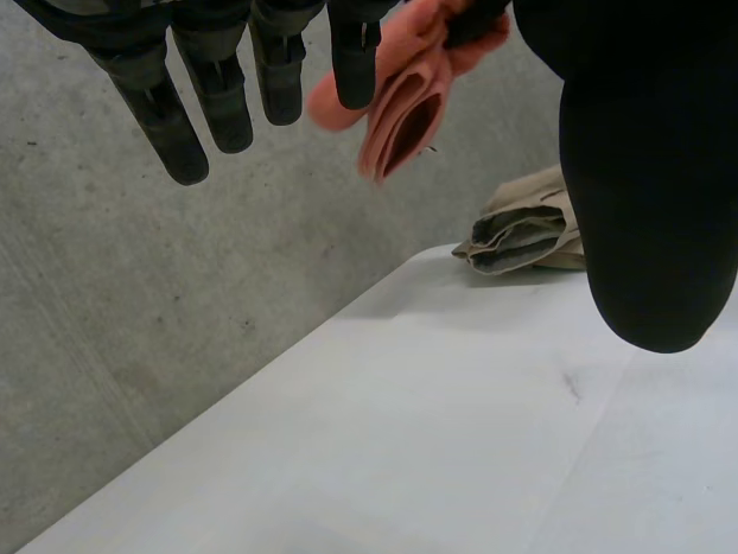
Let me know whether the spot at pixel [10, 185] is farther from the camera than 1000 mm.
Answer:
No
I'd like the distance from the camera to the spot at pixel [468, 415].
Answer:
420 mm
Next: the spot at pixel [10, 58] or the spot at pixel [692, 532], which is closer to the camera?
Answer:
The spot at pixel [692, 532]
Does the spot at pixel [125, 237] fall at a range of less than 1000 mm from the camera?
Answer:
Yes
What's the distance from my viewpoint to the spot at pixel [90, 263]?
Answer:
615 mm
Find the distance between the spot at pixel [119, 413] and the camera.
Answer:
626 mm
